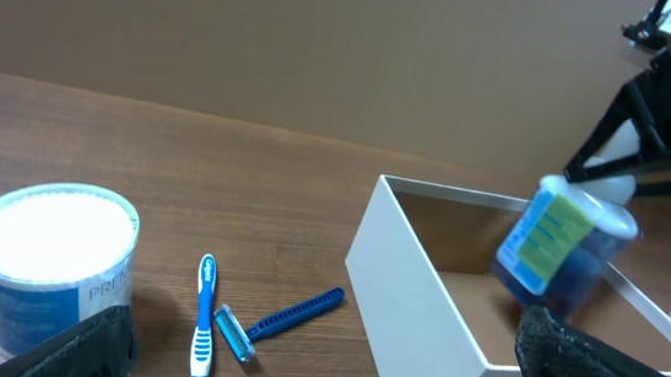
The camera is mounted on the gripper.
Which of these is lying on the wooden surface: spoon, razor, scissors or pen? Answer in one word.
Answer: Razor
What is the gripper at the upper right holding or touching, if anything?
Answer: It is holding a container with a white lid and a blue and green label.
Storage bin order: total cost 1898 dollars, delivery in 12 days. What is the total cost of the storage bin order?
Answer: The total cost is 1898 dollars.
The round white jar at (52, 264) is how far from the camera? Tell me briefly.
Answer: Roughly 197 mm from the viewpoint.
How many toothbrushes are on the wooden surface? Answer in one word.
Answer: One
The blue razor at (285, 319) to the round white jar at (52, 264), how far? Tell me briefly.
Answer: Straight line: 158 mm.
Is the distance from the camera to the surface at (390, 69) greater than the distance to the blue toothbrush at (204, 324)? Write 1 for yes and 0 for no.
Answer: 1
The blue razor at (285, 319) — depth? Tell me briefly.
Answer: Roughly 299 mm from the viewpoint.
